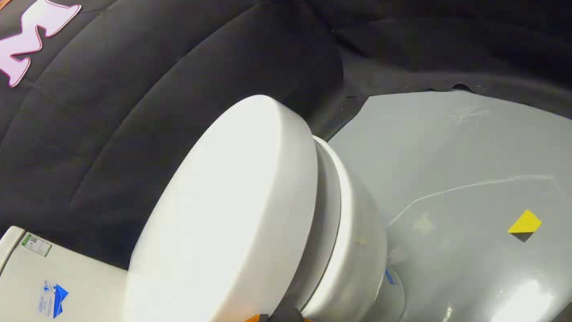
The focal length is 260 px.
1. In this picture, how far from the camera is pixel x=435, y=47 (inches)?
23.2in
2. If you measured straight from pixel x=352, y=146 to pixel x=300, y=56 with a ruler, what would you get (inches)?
15.3in
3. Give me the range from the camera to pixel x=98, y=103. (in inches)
24.2in
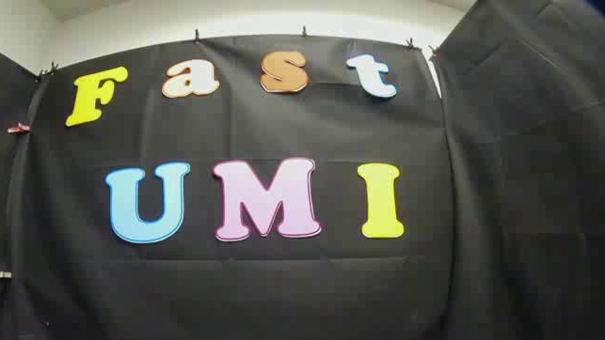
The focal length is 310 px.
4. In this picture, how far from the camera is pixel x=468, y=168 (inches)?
45.6in
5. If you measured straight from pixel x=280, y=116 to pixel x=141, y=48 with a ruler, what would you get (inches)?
37.6in
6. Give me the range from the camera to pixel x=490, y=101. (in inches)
43.6in
